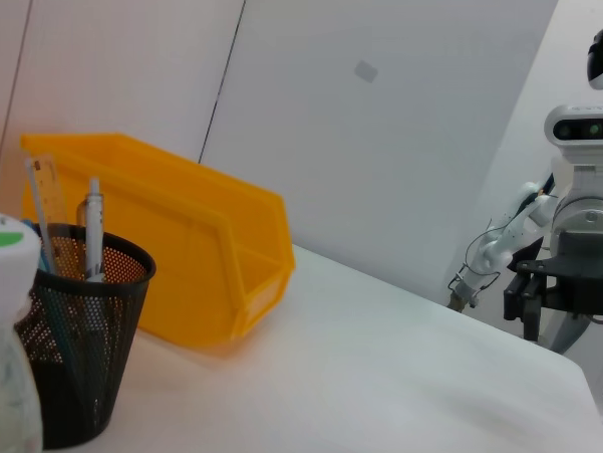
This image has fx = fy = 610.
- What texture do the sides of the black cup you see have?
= The sides are a fine mesh with many tiny holes.
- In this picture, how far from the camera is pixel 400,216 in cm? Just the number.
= 85.8
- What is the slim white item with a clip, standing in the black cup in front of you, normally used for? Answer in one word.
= Writing
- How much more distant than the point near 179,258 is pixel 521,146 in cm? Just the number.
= 188.1
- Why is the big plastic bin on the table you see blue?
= It's yellow-orange, not blue.
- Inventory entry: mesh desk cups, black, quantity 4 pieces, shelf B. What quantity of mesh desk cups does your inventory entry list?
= 4 pieces
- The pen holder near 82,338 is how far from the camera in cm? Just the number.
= 32.6
